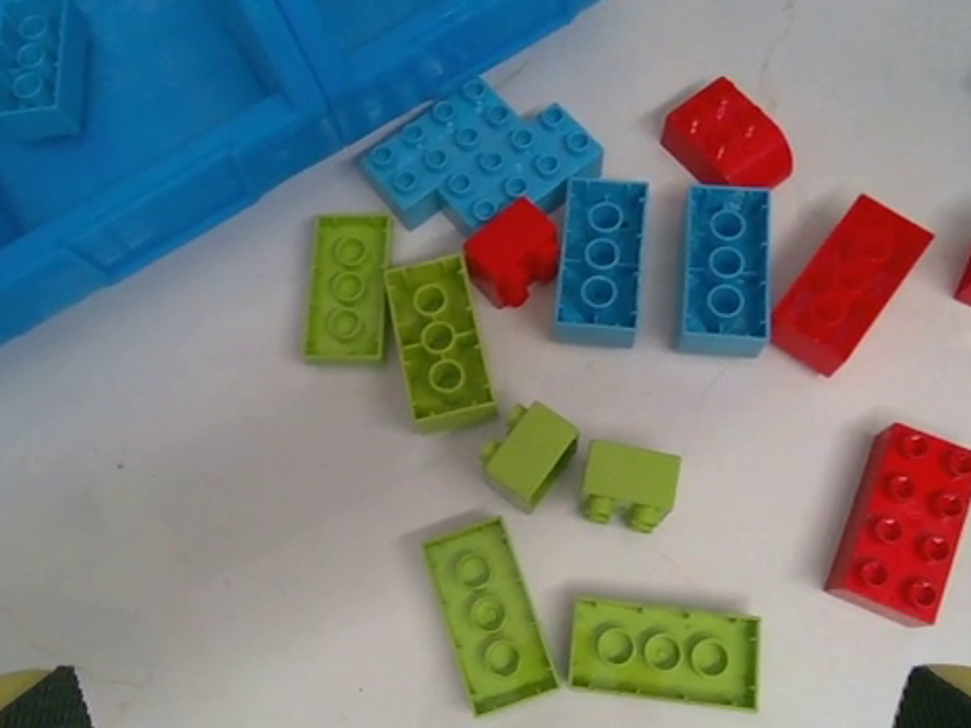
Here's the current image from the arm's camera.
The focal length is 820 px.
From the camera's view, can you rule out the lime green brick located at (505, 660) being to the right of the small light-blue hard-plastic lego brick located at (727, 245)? yes
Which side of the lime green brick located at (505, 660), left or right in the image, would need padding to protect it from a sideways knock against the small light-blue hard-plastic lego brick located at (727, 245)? right
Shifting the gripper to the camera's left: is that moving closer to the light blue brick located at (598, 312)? no
